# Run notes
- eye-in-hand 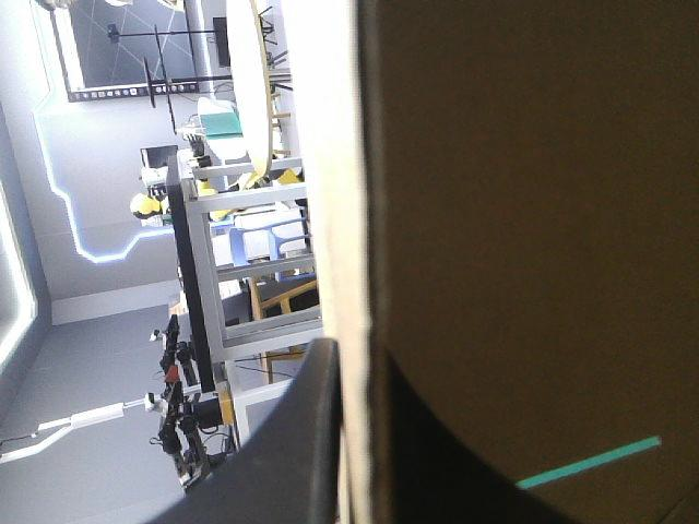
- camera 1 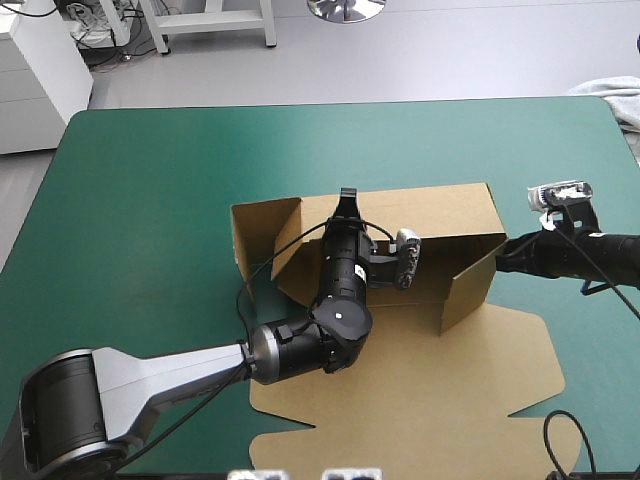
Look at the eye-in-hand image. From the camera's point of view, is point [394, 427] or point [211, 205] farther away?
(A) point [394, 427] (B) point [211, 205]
(B) point [211, 205]
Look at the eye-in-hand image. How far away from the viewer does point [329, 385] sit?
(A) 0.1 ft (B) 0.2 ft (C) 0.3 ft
(C) 0.3 ft
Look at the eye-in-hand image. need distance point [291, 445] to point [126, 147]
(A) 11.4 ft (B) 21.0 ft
(B) 21.0 ft
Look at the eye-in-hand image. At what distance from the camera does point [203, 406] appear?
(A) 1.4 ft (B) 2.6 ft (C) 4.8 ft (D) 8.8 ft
(D) 8.8 ft
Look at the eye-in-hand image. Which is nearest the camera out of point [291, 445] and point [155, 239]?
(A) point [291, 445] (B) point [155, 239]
(A) point [291, 445]
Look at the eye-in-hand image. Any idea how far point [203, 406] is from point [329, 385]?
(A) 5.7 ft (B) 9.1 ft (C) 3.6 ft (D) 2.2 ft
(B) 9.1 ft
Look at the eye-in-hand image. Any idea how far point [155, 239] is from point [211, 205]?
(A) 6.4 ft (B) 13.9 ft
(B) 13.9 ft
